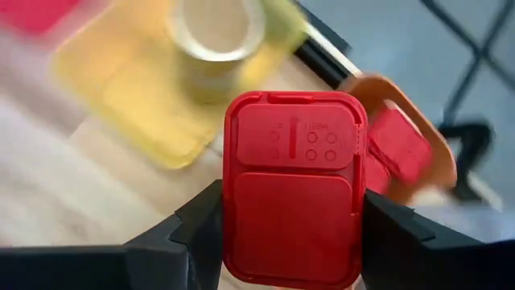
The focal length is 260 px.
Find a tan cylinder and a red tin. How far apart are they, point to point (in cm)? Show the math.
Tan cylinder: pixel (215, 32), depth: about 17.8 cm
Red tin: pixel (293, 187), depth: about 8.2 cm
Gap in the image plane: about 10.0 cm
Depth gap = 17.8 - 8.2 = 9.6 cm
Straight-line distance = sqrt(gap in the image plane^2 + depth gap^2) = sqrt(10.0^2 + 9.6^2) = 13.9 cm
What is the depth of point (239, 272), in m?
0.09
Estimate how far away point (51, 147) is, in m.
0.24
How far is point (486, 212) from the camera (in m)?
0.23
